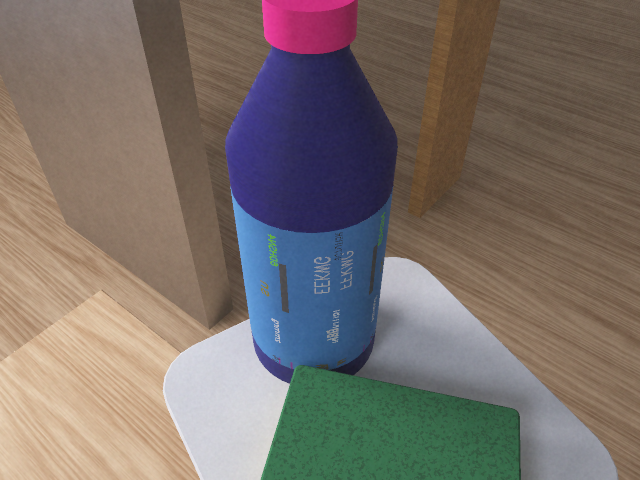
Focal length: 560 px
Depth to the surface at (312, 157), please. Round it. Reply in plain English.
Answer:
The estimated depth of the surface at (312, 157) from the camera is 7 inches.
Range to the bottle located at (311, 192)? Round it. Reply in plain English.
Answer:
From where the picture was taken, the bottle located at (311, 192) is about 7 inches away.
Checking: how far is the surface at (198, 354) from my camera right now? Round it. Reply in plain English.
Answer:
The distance between the lens and the surface at (198, 354) is 11 inches.
